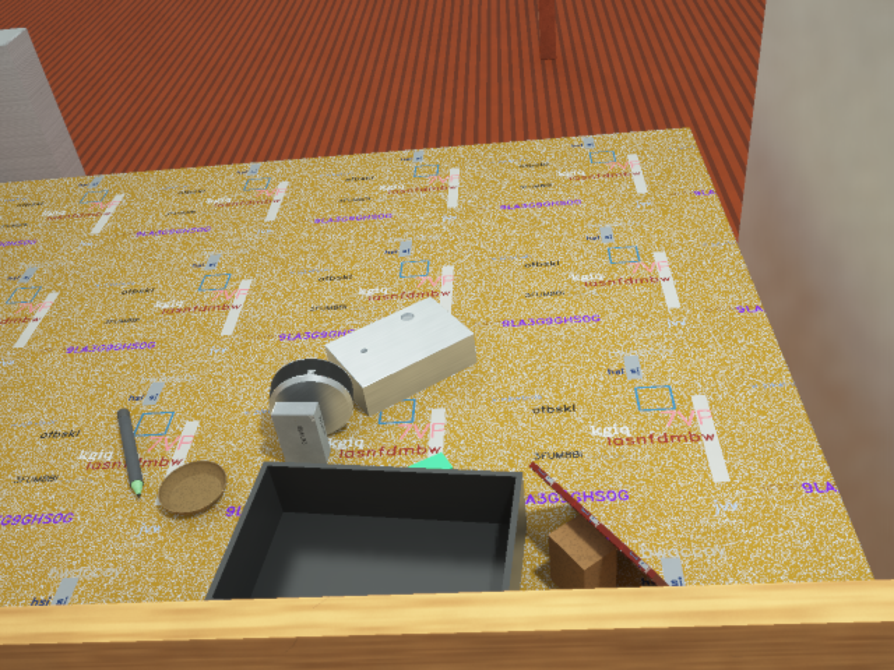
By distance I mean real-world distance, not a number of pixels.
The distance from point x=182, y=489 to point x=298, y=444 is 12.5 cm.
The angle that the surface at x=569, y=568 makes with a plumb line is 0 deg.
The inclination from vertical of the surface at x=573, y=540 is 90 deg.
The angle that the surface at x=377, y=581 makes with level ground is 0 deg.
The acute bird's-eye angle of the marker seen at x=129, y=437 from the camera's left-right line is 67 deg.
